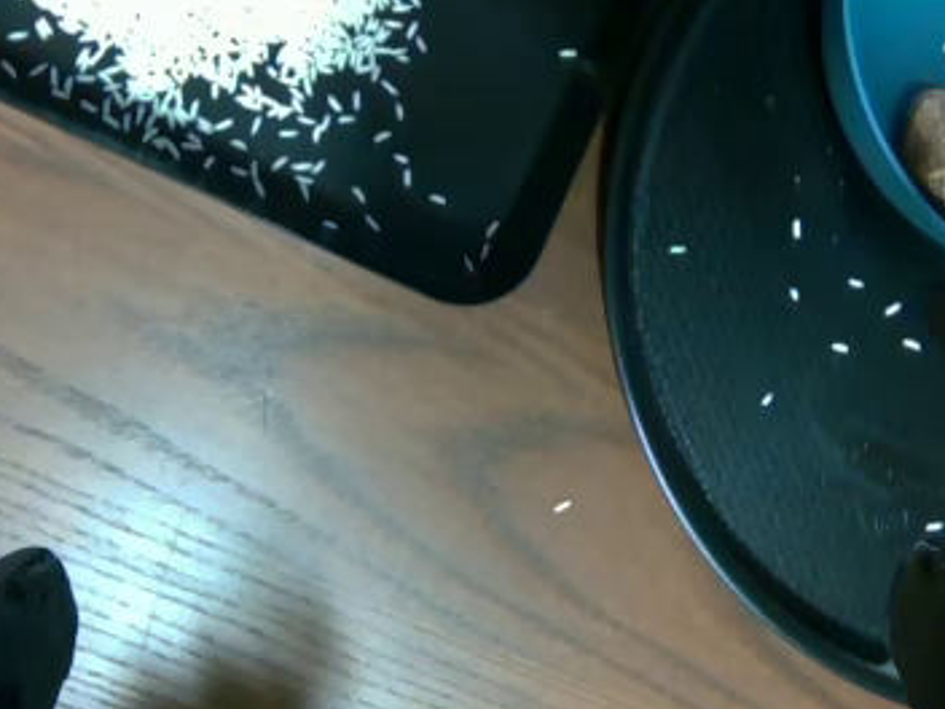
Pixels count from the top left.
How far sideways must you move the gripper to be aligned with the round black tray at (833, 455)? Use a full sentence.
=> The left/right displacement of the round black tray at (833, 455) relative to the tool tip is 0.134 metres to the right.
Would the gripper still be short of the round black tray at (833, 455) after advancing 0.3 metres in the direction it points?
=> no
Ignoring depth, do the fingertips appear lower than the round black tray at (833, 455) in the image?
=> Yes.
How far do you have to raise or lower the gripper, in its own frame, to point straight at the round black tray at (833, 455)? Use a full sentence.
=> In the gripper's own frame, the vertical correction needed to align with the round black tray at (833, 455) is 0.134 metres down.
